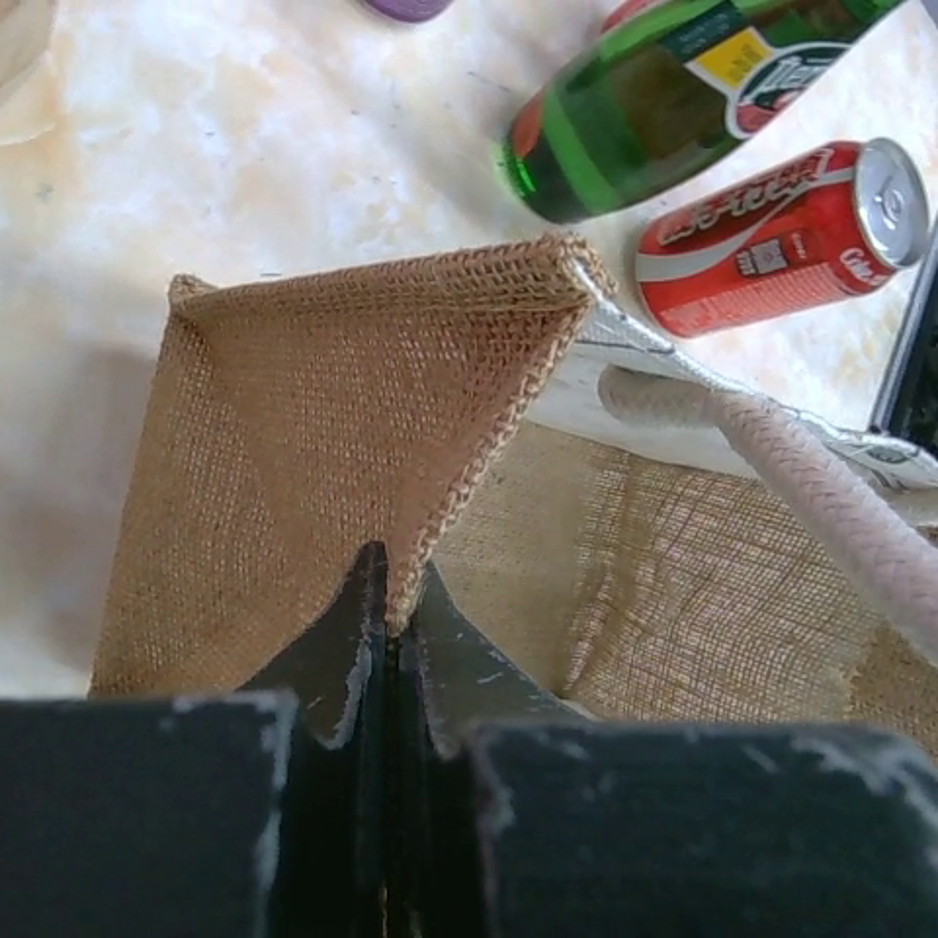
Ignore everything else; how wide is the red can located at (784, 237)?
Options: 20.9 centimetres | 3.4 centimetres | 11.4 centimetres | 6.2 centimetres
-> 6.2 centimetres
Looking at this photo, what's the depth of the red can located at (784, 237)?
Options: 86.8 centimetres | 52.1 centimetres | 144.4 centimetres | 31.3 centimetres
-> 31.3 centimetres
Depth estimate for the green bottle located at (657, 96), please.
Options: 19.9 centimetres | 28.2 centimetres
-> 28.2 centimetres
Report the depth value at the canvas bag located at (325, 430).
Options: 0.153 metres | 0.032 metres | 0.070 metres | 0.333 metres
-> 0.153 metres
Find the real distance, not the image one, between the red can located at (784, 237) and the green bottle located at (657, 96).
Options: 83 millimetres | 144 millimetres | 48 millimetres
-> 83 millimetres
